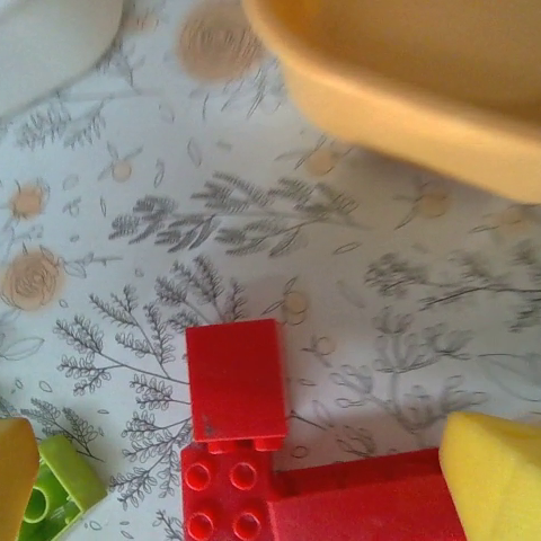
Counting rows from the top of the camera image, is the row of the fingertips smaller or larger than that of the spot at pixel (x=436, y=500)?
The row number is smaller for the fingertips.
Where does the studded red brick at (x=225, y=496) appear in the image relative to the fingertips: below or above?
The studded red brick at (x=225, y=496) appears below the fingertips in the image.
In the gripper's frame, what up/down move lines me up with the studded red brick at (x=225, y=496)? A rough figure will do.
Move 0.06 meters down.
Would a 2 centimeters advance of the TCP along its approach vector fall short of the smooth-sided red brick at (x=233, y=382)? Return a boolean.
true
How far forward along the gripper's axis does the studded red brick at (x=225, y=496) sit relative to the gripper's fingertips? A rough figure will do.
0.03 meters from the fingertips.
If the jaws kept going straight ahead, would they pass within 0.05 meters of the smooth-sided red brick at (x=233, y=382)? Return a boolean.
true
